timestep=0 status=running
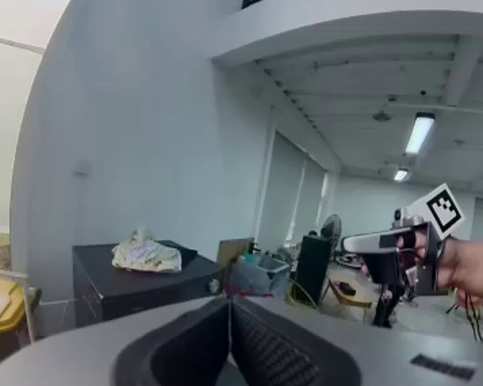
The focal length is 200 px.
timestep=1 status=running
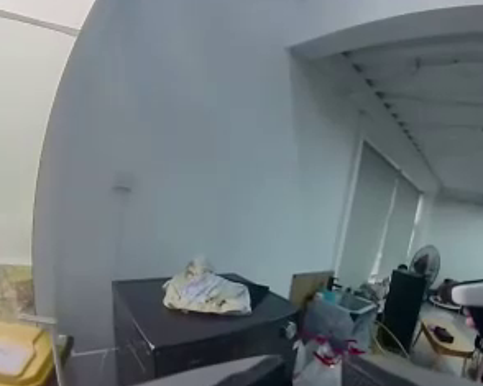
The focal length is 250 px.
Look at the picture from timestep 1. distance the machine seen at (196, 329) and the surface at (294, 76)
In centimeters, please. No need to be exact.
Estimated: 179 cm.
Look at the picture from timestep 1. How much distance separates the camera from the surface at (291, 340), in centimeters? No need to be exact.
It's roughly 83 cm from the lens.
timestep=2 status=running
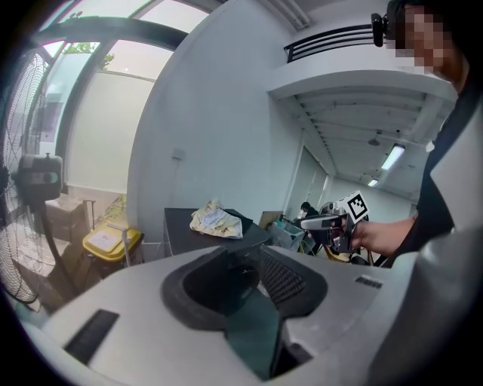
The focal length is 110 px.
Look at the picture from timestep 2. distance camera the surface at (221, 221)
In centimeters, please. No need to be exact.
Its depth is about 64 cm.
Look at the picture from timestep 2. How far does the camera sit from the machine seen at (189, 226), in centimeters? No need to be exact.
It's roughly 58 cm from the lens.
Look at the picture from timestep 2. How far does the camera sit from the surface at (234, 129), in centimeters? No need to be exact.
Its depth is about 113 cm.
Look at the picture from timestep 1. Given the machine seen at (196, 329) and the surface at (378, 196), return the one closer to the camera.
the machine seen at (196, 329)
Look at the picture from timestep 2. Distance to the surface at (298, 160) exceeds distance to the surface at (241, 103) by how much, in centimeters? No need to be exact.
Close to 102 cm.
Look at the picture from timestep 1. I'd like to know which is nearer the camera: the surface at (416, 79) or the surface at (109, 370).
The surface at (109, 370), it seems.
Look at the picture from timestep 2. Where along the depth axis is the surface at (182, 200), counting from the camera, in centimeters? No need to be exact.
The camera is 100 cm from the surface at (182, 200).
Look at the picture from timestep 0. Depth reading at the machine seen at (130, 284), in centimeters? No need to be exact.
Maybe 62 cm.
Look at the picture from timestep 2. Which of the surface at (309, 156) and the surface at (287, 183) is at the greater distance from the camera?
The surface at (309, 156) is the more distant one.
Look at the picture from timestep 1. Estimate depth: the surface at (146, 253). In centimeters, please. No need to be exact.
The surface at (146, 253) sits about 127 cm away.
